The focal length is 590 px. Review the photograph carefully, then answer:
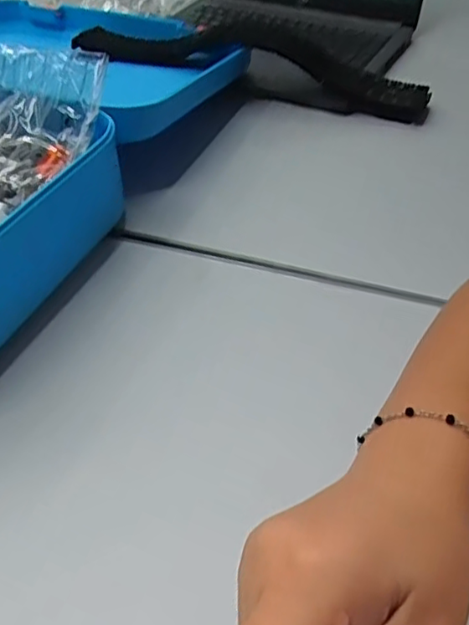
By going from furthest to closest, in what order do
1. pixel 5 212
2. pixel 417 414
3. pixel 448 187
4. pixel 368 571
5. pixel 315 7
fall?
pixel 448 187 → pixel 315 7 → pixel 5 212 → pixel 417 414 → pixel 368 571

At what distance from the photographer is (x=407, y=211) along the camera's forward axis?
1472 mm

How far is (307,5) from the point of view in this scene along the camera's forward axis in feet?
2.495

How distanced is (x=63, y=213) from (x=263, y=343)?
0.196 meters

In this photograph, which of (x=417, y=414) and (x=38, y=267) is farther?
(x=38, y=267)

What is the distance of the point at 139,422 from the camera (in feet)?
1.662

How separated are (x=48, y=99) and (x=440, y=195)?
115.7cm

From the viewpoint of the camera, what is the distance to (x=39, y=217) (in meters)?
0.467

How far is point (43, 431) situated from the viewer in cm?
48.2

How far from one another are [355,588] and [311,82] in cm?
55.2

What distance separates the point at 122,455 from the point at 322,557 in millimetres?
348

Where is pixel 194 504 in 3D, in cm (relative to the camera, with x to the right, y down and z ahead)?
(-3.3, 15.9, 49.6)

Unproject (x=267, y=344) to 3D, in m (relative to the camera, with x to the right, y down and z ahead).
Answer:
(0.028, 0.027, 0.499)

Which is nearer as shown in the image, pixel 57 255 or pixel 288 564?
pixel 288 564

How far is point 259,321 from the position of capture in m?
0.493

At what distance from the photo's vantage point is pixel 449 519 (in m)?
0.205

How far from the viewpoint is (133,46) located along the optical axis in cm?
70.7

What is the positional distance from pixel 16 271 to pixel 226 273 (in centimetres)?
16.7

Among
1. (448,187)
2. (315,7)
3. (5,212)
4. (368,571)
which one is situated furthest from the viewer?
(448,187)

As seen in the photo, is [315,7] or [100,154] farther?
[315,7]

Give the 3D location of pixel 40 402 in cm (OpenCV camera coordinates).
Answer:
(-15.8, 7.3, 48.9)

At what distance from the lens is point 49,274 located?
490 millimetres

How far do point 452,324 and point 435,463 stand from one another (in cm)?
10.8
